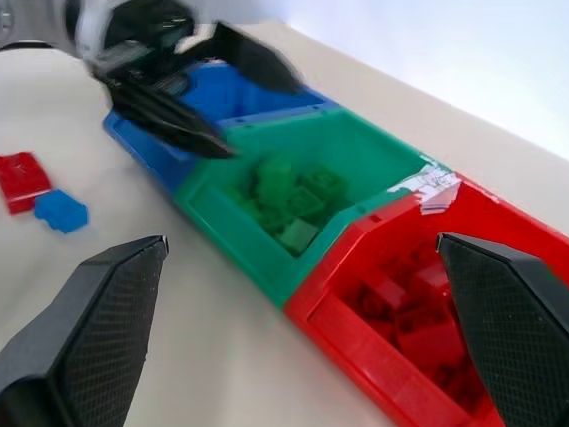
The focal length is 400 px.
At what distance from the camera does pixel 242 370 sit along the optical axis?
0.219 meters

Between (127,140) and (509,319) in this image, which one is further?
(127,140)

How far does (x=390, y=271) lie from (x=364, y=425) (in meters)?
0.098

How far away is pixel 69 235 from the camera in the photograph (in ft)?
0.914

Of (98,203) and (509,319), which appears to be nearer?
(509,319)

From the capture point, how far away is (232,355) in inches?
8.86

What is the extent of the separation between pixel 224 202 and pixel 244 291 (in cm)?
6.1

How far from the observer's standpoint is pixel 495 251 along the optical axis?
3.14 inches

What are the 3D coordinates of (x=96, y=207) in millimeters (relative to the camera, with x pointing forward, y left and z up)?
(306, 145, 5)

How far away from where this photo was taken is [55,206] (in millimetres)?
279

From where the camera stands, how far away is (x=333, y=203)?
1.135ft

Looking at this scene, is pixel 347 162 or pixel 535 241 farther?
pixel 347 162

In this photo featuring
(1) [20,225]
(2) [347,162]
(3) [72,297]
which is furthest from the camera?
(2) [347,162]

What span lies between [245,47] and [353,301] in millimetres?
179

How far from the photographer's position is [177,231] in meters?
0.300

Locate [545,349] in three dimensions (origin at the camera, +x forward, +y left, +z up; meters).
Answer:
(0.063, -0.042, -0.022)

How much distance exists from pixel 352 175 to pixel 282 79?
12.5cm

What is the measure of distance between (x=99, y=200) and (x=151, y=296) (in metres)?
0.251

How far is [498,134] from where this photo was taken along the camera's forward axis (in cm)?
59.3

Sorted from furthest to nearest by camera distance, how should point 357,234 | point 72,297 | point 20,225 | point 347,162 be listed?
point 347,162 > point 20,225 > point 357,234 > point 72,297

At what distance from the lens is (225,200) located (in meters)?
0.270

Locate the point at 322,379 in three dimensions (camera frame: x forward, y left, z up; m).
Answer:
(0.222, -0.021, -0.093)

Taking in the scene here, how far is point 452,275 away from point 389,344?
0.124m
